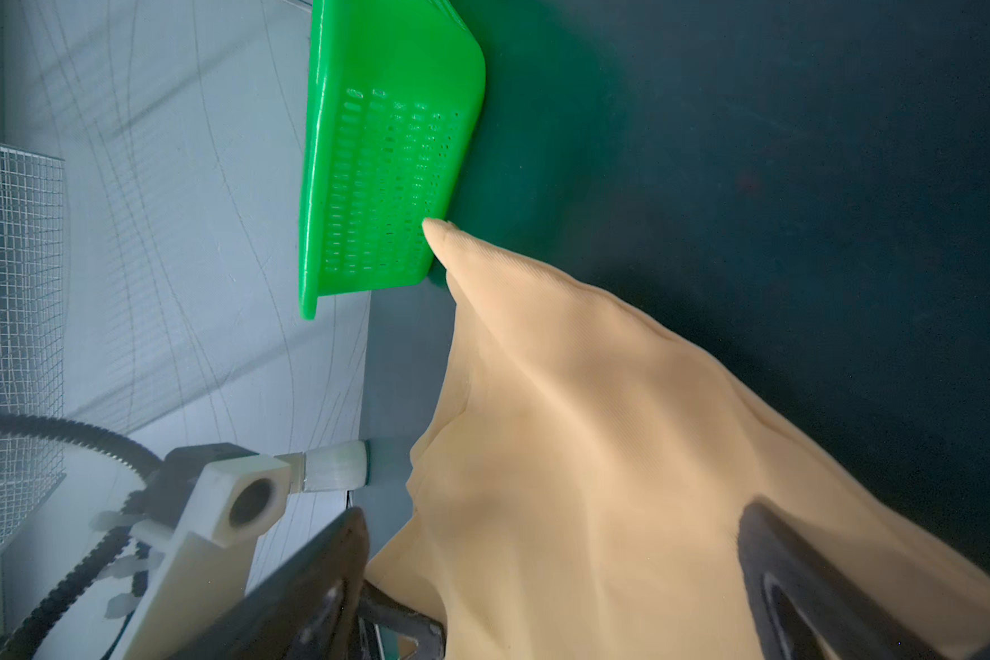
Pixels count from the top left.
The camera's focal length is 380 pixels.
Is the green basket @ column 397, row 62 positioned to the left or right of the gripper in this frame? Left, no doubt.
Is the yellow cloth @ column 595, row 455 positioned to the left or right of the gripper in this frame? Right, no doubt.
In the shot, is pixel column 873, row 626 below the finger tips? Yes.
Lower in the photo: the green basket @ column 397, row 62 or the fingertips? The fingertips are lower in the photo.
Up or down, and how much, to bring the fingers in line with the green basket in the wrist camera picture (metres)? Looks like 0.110 metres up.
